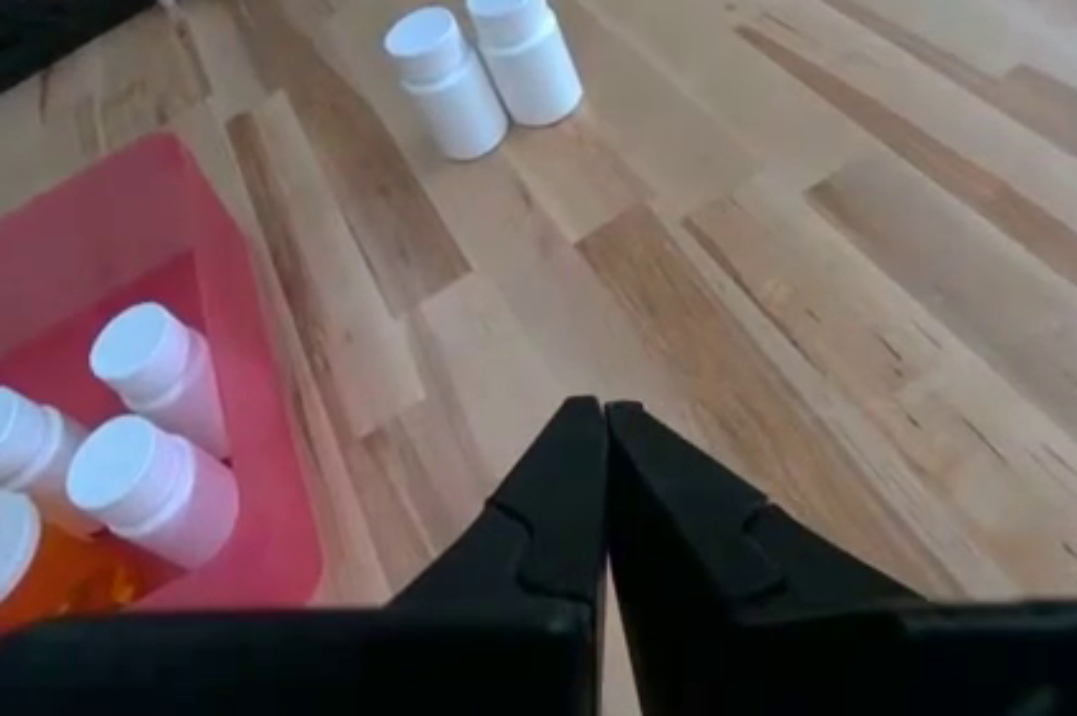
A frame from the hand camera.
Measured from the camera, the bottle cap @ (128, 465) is 0.281 m away.
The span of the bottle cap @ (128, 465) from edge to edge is 0.038 m.
